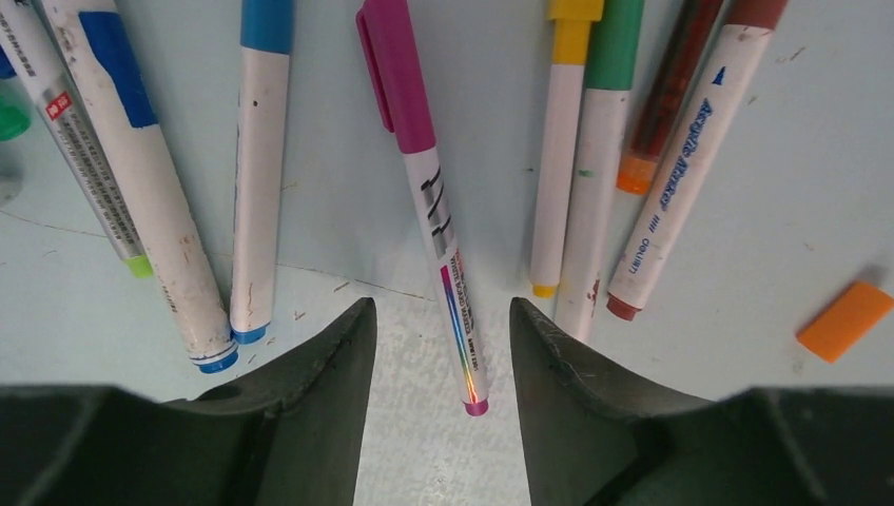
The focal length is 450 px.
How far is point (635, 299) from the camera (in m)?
0.149
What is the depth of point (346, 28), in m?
0.124
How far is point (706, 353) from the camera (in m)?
0.173
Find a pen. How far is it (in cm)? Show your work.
Position in the image: (750, 25)
Endpoints: (670, 143), (711, 162)
Span in the image = √((711 - 670)² + (162 - 143)²) = 45 px
Actual span ≈ 1.3 cm
Depth = focal length · actual span / span in the image = 450 · 1.3 / 45 = 13.0 cm
